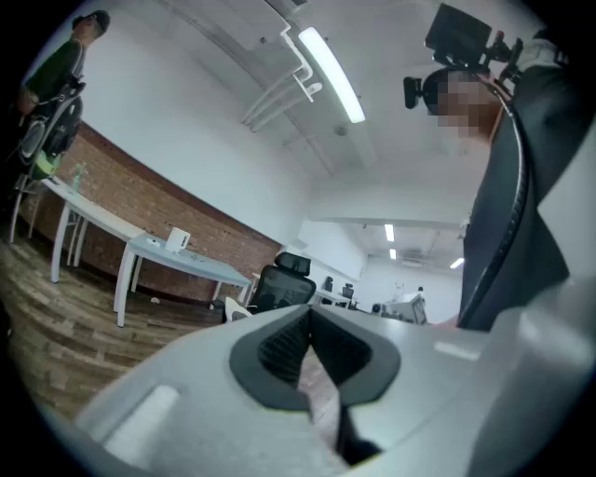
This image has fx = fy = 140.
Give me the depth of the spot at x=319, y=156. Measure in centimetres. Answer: The camera sees the spot at x=319, y=156 at a depth of 246.8 centimetres.
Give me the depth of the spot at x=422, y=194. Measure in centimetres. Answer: The camera sees the spot at x=422, y=194 at a depth of 168.1 centimetres.
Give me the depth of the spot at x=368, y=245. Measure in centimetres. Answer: The camera sees the spot at x=368, y=245 at a depth of 561.8 centimetres.
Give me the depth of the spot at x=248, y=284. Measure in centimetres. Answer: The camera sees the spot at x=248, y=284 at a depth of 140.7 centimetres.
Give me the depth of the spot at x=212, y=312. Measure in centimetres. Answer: The camera sees the spot at x=212, y=312 at a depth of 167.1 centimetres.
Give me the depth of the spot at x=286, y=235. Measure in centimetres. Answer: The camera sees the spot at x=286, y=235 at a depth of 266.8 centimetres.
